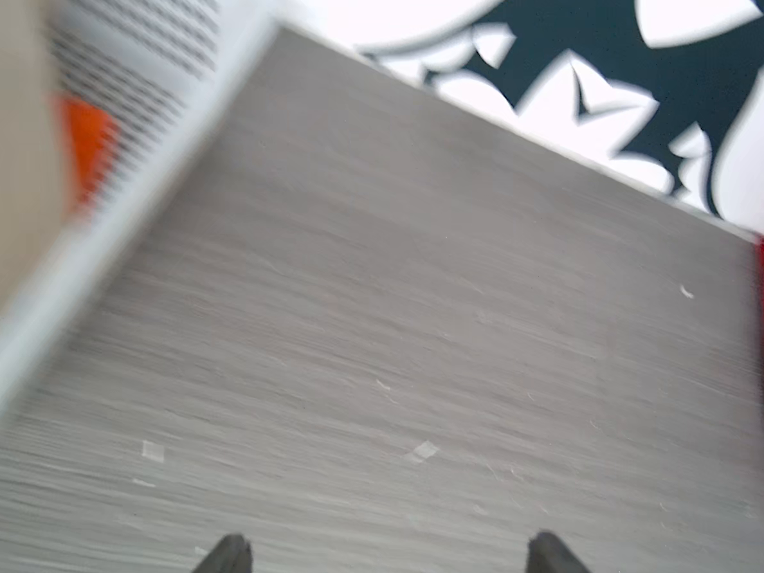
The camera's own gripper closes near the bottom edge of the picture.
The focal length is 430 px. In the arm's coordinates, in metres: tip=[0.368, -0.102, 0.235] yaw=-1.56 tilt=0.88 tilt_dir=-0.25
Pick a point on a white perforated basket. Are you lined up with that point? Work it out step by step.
White perforated basket: at (165, 18)
Going straight down, the gripper lands at: (276, 522)
Gap right in the picture ≈ -0.112 m
Gap up in the picture ≈ 0.318 m
Picture right, in the arm's axes = (cos(yaw), sin(yaw)) = (cos(-1.56), sin(-1.56)) = (0.011, -1.000)
Picture up, in the arm's axes = (-sin(yaw), cos(yaw)) = (1.000, 0.011)
Move = gap right · picture right + gap up · picture up = -0.112 · (0.011, -1.000) + 0.318 · (1.000, 0.011) = (0.317, 0.115) m
New position = tip + move = (0.368, -0.102) + (0.317, 0.115) = (0.685, 0.013) m
Distance to move = √(0.317² + 0.115²) = 0.337 m
Lined up (within 0.02 m)? 0.337 ≥ 0.02, so no
